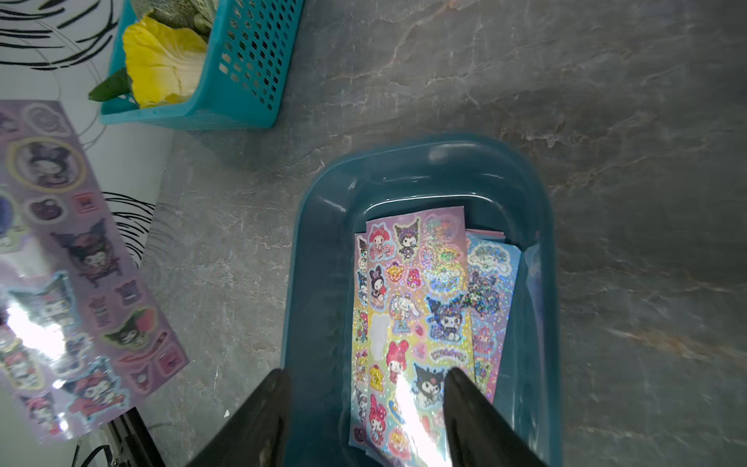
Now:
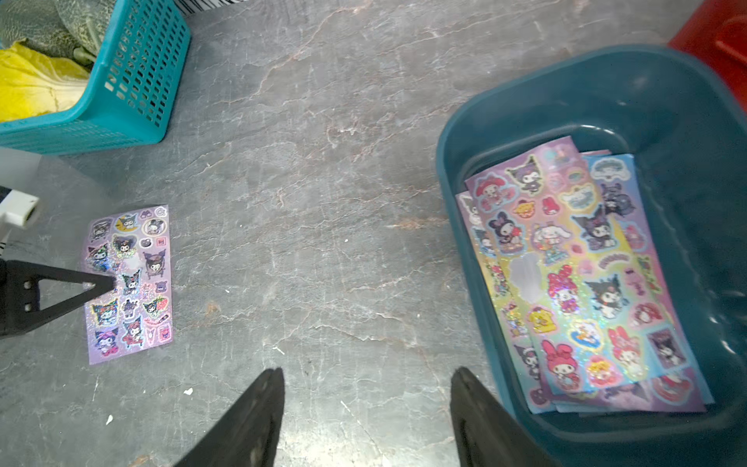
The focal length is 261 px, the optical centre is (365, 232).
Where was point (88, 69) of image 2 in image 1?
[206, 40]
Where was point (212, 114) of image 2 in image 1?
[329, 94]
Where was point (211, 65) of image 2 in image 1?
[330, 24]
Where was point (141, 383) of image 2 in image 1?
hidden
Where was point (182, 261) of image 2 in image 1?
hidden
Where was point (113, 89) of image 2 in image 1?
[228, 70]
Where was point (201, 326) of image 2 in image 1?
hidden
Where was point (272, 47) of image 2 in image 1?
out of view
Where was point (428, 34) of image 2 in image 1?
out of view
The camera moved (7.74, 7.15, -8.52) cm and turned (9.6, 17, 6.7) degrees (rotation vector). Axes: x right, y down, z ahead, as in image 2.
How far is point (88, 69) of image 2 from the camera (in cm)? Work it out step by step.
Match in image 1: (206, 40)
Lens distortion: small, but non-square pixels can throw off triangulation
Depth ≈ 40.6 cm
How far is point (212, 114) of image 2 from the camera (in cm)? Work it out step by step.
Match in image 1: (329, 94)
Lens distortion: small, but non-square pixels can throw off triangulation
Depth ≈ 37.3 cm
